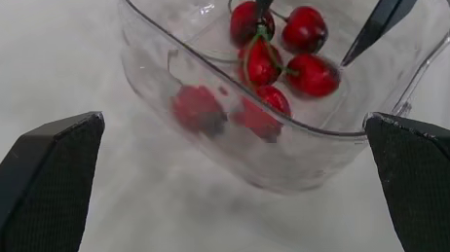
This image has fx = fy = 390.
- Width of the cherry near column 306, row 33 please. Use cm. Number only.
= 3
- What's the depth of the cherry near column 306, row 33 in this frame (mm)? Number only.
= 253
